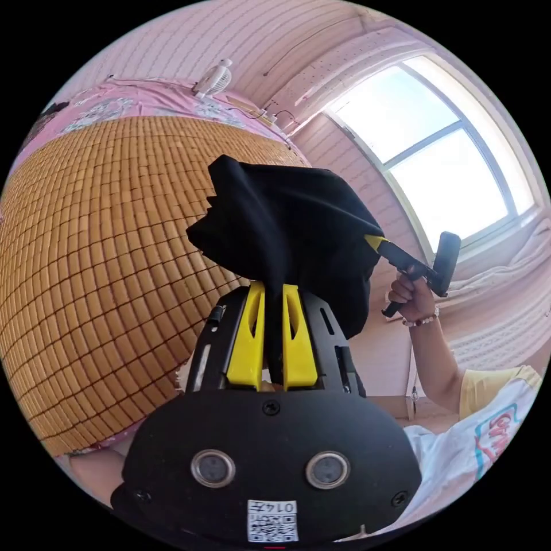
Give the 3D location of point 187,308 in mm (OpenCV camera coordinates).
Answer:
(-145, 45, 237)

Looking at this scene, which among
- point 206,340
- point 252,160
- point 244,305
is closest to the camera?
point 206,340

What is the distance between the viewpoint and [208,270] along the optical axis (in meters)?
0.282

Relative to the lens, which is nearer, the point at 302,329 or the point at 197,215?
the point at 302,329

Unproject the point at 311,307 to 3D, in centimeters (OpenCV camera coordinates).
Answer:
(2.2, 1.7, 9.8)

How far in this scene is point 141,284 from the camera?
0.655 feet

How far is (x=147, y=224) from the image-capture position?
0.756 ft

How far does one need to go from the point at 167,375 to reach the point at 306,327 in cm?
23.1

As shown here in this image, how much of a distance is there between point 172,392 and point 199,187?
0.423 meters

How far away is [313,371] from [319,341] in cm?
1.7

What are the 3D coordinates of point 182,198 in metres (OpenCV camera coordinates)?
(-0.209, -0.182, 0.294)

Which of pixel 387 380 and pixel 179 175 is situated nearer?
pixel 179 175

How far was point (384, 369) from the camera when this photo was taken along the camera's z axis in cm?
82.9

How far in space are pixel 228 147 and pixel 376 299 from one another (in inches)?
68.47

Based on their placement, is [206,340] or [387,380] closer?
[206,340]

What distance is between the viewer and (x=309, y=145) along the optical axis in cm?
128.7

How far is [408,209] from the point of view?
43.61 inches

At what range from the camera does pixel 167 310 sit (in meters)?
0.215

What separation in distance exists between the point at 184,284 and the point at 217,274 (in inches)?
2.56

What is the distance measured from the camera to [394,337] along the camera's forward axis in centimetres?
103.7

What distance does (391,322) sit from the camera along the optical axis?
1207 mm

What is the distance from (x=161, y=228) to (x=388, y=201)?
1.596 meters

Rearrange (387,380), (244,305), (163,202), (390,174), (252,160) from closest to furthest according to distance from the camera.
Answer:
(244,305), (163,202), (252,160), (387,380), (390,174)
